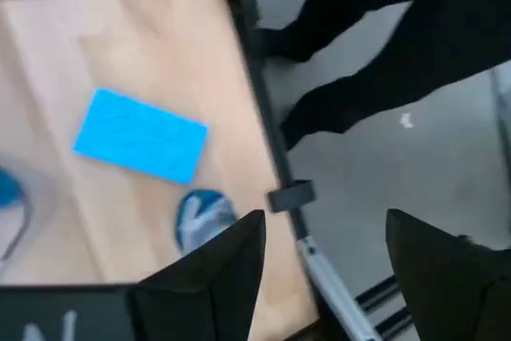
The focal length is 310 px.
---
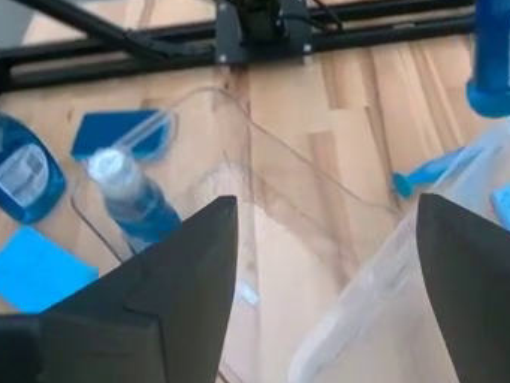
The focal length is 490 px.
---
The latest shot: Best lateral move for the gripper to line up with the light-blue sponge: left.
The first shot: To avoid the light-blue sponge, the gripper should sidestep right.
